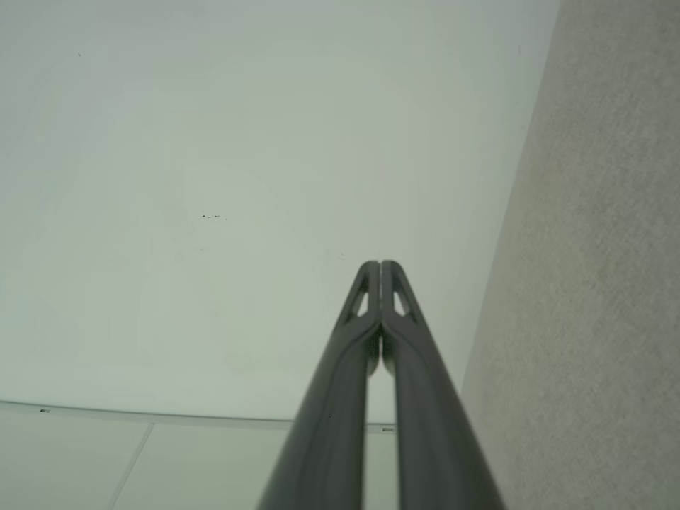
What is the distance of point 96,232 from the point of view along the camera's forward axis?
70.8cm

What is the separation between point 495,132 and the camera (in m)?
0.52

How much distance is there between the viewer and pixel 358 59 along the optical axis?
48.9 cm

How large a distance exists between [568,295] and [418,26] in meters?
0.41

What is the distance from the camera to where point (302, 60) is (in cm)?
50.3

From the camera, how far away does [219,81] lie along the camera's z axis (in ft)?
1.75

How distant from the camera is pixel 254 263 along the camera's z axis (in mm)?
704

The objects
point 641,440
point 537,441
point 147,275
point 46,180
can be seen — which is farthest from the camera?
point 147,275

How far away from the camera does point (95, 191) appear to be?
65.9 centimetres

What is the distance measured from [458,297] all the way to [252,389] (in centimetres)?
59.0

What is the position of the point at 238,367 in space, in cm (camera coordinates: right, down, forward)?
(-25.1, 27.9, 89.0)

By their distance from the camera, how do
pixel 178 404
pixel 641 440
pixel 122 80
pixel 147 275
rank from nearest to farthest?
pixel 641 440 < pixel 122 80 < pixel 147 275 < pixel 178 404

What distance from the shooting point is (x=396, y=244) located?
0.66 m

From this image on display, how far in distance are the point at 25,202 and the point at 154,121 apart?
1.110ft

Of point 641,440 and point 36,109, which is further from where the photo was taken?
point 36,109

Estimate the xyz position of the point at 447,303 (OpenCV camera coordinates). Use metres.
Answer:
(0.233, 0.105, 0.731)

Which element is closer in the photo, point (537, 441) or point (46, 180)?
point (537, 441)

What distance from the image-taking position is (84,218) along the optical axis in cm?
69.3

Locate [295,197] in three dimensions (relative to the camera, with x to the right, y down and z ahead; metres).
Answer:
(-0.079, -0.103, 0.627)

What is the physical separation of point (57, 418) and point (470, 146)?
3.964 ft

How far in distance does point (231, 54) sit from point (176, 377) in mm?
797

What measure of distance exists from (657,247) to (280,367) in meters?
0.83

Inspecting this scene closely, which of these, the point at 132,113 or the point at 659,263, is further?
the point at 132,113
